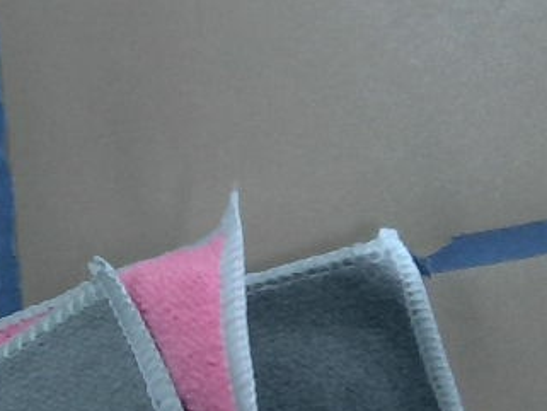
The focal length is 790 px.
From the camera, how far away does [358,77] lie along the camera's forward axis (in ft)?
0.838

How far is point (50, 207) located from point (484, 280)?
0.447ft

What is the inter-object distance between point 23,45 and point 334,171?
118mm

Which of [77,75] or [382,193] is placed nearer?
[382,193]

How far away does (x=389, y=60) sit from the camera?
0.256 m

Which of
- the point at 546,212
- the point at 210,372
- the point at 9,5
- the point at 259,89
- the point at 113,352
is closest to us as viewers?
the point at 210,372

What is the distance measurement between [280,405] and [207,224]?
60 mm

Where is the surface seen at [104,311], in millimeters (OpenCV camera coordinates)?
(-47, 29, 217)

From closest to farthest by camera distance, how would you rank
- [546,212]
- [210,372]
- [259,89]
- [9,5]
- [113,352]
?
[210,372], [113,352], [546,212], [259,89], [9,5]

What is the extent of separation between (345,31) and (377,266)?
80 mm

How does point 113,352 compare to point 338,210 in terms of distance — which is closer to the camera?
point 113,352

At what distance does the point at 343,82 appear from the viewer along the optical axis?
0.255 m

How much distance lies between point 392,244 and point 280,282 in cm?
3.4

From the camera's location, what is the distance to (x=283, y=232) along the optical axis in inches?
9.53

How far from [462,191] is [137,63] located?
11.3 centimetres

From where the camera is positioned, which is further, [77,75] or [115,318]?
[77,75]

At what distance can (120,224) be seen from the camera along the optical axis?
24.9 centimetres

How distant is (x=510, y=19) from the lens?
25.6 centimetres

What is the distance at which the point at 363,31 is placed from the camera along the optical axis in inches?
10.24

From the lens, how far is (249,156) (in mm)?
251

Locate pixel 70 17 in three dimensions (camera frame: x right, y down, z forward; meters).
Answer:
(-0.070, -0.065, 0.274)

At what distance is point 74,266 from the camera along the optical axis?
0.246 meters

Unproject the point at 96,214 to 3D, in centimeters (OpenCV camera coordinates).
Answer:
(-5.7, 0.3, 25.1)
